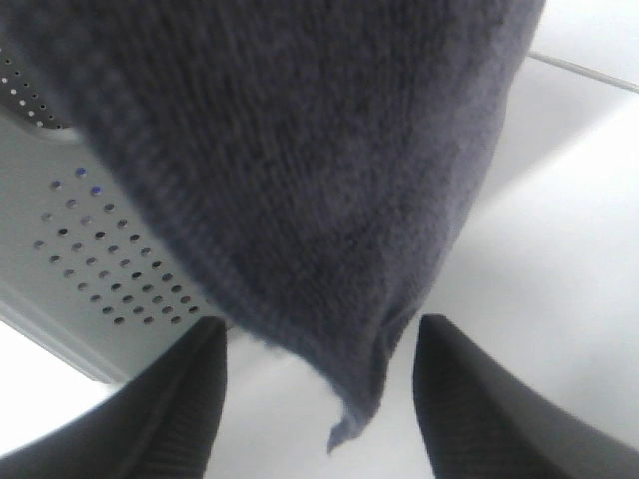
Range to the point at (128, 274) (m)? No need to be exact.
0.23 m.
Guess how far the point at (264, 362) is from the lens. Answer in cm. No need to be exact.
29 cm.
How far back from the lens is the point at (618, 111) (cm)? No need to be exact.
35 cm.
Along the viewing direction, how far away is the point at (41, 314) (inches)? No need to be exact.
9 in.
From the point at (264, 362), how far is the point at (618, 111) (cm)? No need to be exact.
30 cm.
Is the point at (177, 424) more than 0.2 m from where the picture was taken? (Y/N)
N.
